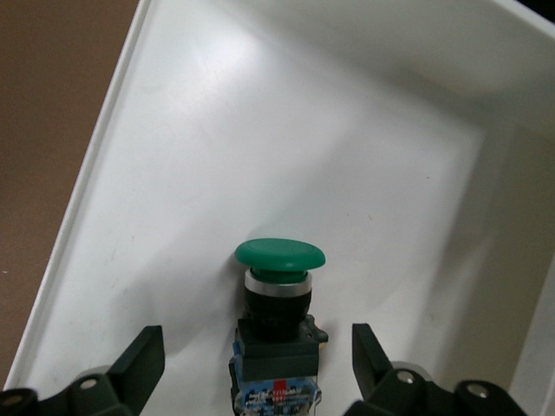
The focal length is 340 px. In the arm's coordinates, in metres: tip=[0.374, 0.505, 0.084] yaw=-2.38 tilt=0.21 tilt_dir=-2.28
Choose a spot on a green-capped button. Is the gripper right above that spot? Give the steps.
Green-capped button: at (277, 300)
Where the gripper would land: (257, 331)
Offset right in the image ≈ 0.004 m
Offset up in the image ≈ 0.026 m
Image right, in the arm's axes = (cos(yaw), sin(yaw)) = (cos(-2.38), sin(-2.38)) = (-0.724, -0.690)
Image up, in the arm's axes = (-sin(yaw), cos(yaw)) = (0.690, -0.724)
Move = offset right × image right + offset up × image up = 0.004 × (-0.724, -0.690) + 0.026 × (0.690, -0.724) = (0.015, -0.022) m
Goal = tip + move = (0.374, 0.505) + (0.015, -0.022) = (0.389, 0.483) m
Length of the move = √(0.015² + (-0.022)²) = 0.027 m
Lined up (within 0.02 m)? 0.027 ≥ 0.02, so no
